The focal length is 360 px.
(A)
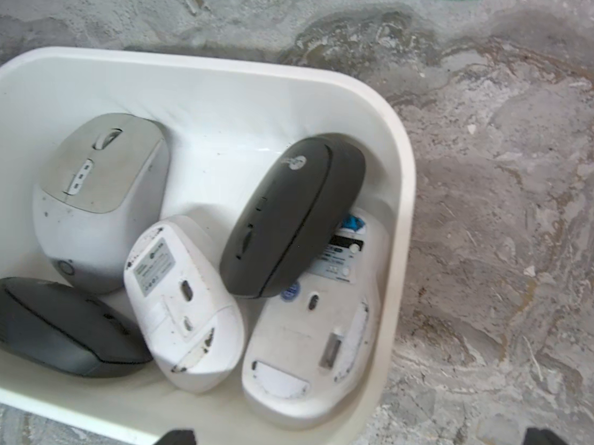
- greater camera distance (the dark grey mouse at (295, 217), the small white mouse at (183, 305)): small white mouse
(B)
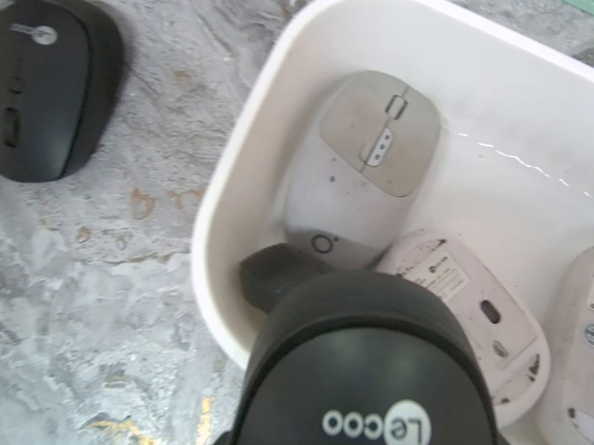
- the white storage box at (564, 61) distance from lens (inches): 6
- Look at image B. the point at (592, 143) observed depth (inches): 7
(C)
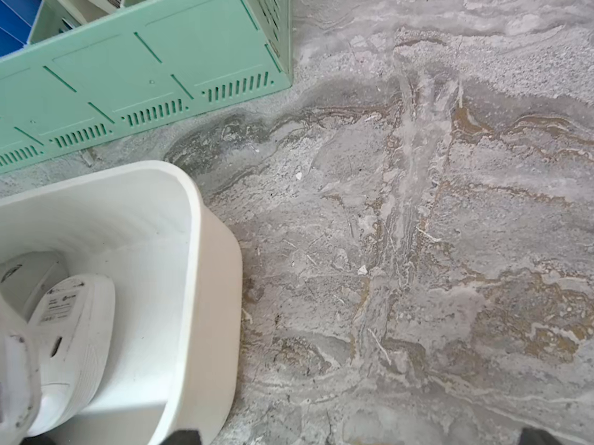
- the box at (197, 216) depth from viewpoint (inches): 8
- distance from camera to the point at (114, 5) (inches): 12
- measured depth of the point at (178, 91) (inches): 13
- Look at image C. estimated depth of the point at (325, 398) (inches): 8
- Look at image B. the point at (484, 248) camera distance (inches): 8
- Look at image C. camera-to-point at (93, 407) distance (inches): 10
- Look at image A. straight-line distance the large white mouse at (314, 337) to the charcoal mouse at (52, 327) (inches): 5
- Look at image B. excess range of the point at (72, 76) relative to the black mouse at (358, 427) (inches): 6
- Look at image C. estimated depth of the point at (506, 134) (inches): 8
